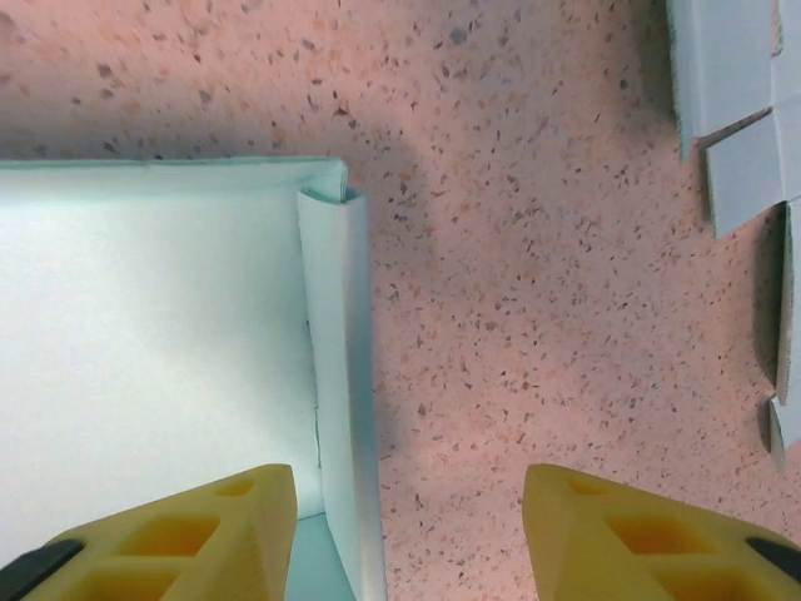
How much more must the gripper move forward for its fingers to be level with the flat blank at (739, 100)? Give it in centimeters.
Answer: 12.7 cm
Give the two-axis move, ignoring depth, that centers the gripper on the flat blank at (739, 100). Give it in centimeters.
Answer: 12.3 cm right / 6.1 cm up
